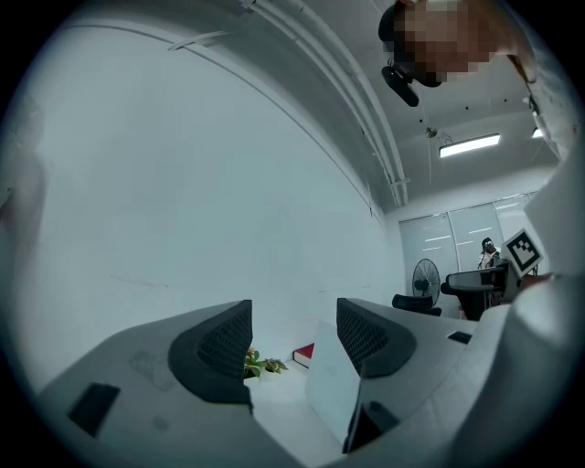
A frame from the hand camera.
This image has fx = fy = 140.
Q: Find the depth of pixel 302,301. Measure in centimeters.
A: 59.2 centimeters
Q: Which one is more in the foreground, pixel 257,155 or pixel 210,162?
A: Pixel 210,162
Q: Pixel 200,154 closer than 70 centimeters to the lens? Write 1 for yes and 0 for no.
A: 1
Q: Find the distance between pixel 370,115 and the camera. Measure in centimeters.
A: 107.7 centimeters
